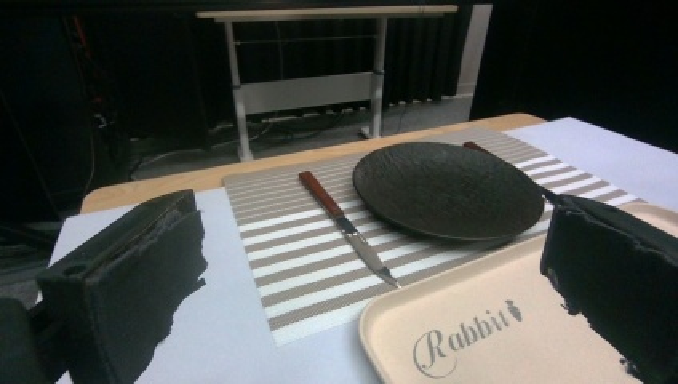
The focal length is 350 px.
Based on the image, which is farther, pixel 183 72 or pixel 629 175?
pixel 183 72

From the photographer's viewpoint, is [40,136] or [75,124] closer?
[40,136]

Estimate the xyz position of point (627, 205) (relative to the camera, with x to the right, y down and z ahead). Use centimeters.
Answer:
(33.6, 1.5, 40.1)

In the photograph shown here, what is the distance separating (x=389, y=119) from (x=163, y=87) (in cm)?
138.0

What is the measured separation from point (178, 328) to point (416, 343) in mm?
174

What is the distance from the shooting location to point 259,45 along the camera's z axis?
6.054 feet

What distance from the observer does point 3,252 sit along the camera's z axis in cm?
124.0

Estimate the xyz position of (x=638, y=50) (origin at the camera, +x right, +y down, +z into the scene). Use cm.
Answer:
(88.2, -41.9, 101.6)

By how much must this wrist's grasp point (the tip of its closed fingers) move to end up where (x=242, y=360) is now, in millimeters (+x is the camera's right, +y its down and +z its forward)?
(-75, 107, 121)

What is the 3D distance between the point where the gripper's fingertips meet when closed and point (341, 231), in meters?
0.241

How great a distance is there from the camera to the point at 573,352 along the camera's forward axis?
0.786 ft

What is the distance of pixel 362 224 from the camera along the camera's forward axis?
0.361 metres

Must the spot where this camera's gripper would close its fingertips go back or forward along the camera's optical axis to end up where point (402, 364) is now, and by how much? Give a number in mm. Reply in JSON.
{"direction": "forward", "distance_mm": 118}

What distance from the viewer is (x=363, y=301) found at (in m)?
0.279

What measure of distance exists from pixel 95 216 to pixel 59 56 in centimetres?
110.9

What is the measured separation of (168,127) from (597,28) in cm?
180.6

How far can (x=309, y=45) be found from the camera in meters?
1.987

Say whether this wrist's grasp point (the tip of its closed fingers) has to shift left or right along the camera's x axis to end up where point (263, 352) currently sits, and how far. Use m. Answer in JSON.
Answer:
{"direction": "left", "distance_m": 0.062}

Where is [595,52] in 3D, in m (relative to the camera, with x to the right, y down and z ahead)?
(0.863, -0.474, 1.159)

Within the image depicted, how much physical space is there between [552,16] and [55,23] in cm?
171.5

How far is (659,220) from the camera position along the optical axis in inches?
14.68

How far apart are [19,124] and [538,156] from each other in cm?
136.2

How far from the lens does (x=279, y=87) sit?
1.725 m

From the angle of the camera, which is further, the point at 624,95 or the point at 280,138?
the point at 280,138

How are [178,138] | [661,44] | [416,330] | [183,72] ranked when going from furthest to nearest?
[178,138] > [183,72] > [661,44] > [416,330]

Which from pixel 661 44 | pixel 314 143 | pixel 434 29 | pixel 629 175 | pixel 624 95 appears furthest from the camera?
pixel 434 29

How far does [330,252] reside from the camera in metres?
0.327
